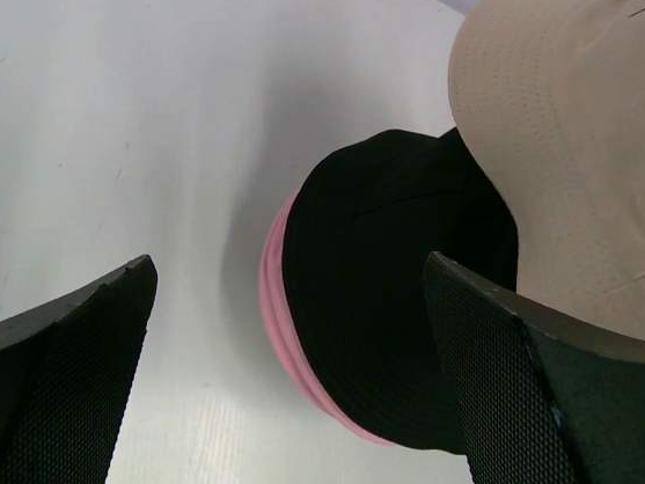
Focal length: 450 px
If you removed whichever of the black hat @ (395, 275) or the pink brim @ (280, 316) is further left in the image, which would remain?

The black hat.

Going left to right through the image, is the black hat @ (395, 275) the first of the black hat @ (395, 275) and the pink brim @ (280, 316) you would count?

No.

